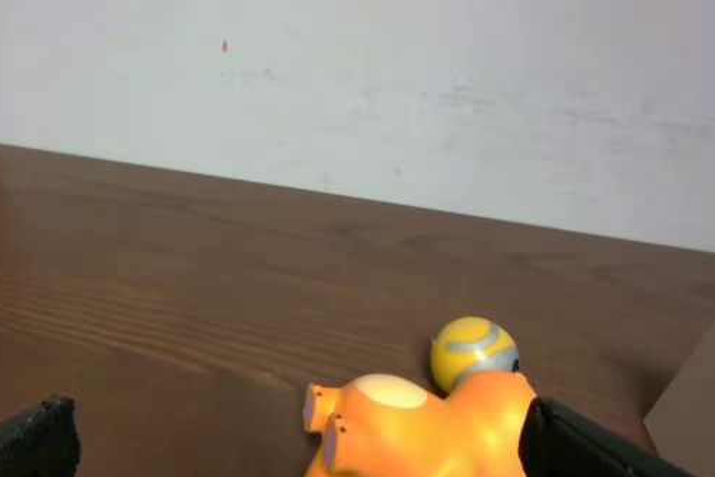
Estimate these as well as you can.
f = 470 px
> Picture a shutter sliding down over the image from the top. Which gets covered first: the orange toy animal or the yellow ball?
The yellow ball.
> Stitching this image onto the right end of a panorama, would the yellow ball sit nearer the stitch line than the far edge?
No.
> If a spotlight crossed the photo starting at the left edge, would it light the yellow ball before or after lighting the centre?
After.
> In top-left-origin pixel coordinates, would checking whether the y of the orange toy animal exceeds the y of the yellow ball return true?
Yes.
